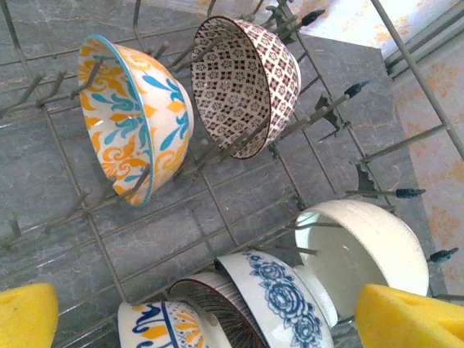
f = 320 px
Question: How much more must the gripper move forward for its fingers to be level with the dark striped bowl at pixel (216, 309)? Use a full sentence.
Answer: Ignoring sideways offset, the dark striped bowl at pixel (216, 309) is ahead of the fingertips along the approach axis by 8.7 centimetres.

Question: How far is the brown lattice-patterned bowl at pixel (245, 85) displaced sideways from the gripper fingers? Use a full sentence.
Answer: Taken left-right from the claw, the brown lattice-patterned bowl at pixel (245, 85) is located 3.7 centimetres right.

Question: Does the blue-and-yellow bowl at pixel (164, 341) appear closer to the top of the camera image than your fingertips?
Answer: No.

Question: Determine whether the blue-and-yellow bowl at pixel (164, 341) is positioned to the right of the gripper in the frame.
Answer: no

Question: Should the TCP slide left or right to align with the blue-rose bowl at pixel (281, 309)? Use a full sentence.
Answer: The side of the gripper that the blue-rose bowl at pixel (281, 309) is on is the right.

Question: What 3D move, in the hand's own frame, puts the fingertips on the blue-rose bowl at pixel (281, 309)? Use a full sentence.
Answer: The hand-frame displacement from the fingertips to the blue-rose bowl at pixel (281, 309) is 4.4 centimetres right, 8.0 centimetres down and 6.8 centimetres forward.

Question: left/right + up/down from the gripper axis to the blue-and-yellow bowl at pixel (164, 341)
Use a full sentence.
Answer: Aligning the claw with the blue-and-yellow bowl at pixel (164, 341) in the gripper frame takes 2.4 centimetres left and 8.5 centimetres down.

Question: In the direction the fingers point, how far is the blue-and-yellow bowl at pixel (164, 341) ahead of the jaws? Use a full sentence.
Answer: The blue-and-yellow bowl at pixel (164, 341) lies ahead of the gripper tips, along the gripper axis, by 5.0 centimetres.

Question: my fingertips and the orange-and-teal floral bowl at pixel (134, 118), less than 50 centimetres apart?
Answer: yes

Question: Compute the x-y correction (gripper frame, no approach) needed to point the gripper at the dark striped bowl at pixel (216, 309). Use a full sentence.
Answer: The alignment correction needed for the dark striped bowl at pixel (216, 309) in the end effector's frame is 0.6 centimetres right and 10.1 centimetres down.

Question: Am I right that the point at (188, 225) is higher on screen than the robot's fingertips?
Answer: Yes.

